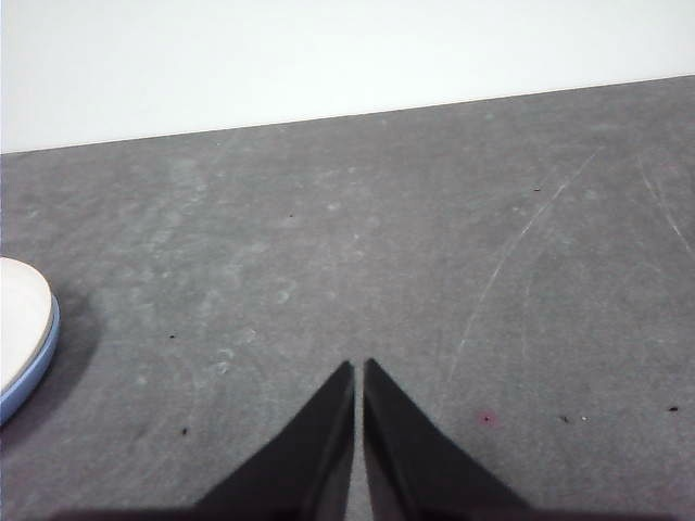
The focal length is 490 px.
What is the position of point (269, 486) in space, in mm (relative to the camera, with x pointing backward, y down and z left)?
(-71, 33, 12)

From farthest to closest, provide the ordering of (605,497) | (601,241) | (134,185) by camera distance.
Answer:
(134,185), (601,241), (605,497)

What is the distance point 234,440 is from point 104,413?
0.083 meters

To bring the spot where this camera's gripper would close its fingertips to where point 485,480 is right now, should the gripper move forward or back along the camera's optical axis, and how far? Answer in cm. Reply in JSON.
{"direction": "back", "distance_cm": 5.1}

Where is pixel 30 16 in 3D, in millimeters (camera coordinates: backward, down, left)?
(-603, -301, 403)

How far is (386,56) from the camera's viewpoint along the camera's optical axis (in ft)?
2.094

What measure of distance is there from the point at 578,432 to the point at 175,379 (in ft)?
0.731

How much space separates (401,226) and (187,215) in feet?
0.704

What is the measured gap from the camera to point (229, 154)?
0.612m

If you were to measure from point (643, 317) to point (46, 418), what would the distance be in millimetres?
353

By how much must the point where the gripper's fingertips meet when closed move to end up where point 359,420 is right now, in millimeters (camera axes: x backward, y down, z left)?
(-131, 54, -1)

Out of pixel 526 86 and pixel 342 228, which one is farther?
pixel 526 86

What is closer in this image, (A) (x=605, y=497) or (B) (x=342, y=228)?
(A) (x=605, y=497)

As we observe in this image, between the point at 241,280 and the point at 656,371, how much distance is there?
0.904 ft

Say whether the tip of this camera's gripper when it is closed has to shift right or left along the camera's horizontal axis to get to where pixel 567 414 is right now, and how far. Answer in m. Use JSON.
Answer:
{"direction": "right", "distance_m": 0.104}

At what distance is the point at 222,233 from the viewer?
1.447ft

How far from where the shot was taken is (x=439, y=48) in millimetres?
634

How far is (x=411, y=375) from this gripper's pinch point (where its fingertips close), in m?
0.160

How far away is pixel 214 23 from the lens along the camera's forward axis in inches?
24.09

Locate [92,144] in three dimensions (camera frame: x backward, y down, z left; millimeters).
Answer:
(-708, -165, 379)

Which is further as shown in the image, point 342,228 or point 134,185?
point 134,185

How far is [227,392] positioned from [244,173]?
0.327 metres

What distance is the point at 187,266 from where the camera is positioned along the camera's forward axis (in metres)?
0.403

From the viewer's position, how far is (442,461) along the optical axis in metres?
0.077

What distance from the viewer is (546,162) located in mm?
490

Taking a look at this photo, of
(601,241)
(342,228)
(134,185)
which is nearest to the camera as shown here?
(601,241)

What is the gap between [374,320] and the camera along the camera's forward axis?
0.319m
